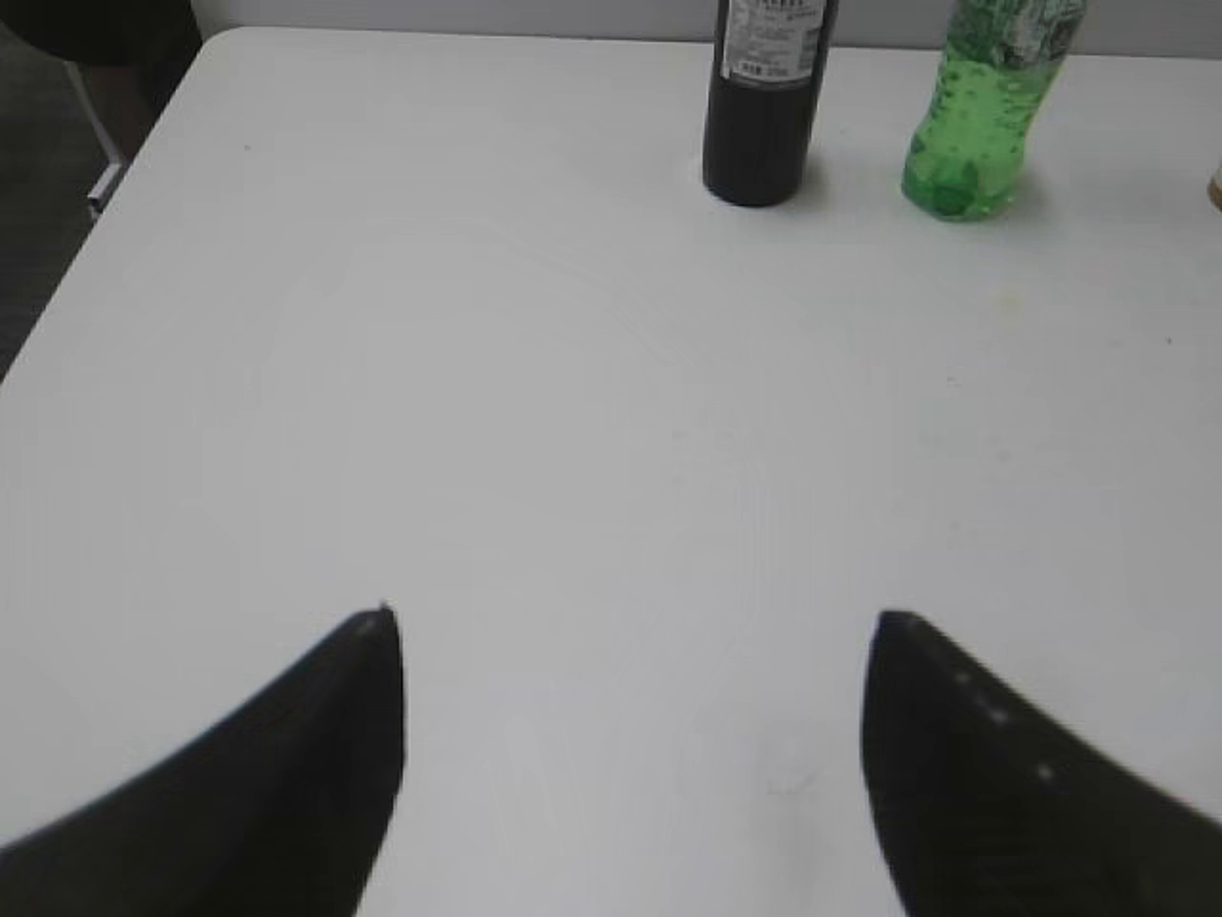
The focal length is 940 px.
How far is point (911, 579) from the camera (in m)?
0.39
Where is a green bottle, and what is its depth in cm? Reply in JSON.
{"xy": [984, 106], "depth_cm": 48.2}
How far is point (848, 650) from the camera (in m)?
0.36
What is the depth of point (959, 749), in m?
0.09
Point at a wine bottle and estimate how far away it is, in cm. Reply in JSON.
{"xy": [764, 98], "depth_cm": 48.4}
